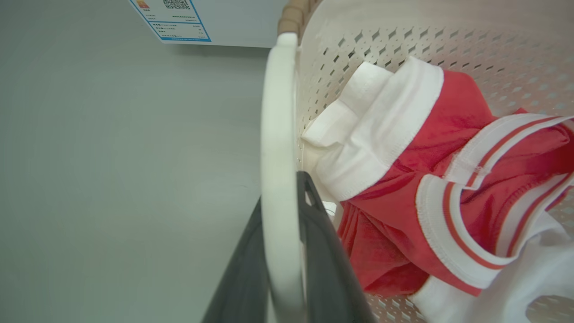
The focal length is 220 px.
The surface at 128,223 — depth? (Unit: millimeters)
237
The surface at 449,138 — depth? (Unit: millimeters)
138
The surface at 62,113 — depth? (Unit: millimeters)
229
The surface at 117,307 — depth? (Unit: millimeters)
224
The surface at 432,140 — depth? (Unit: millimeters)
137
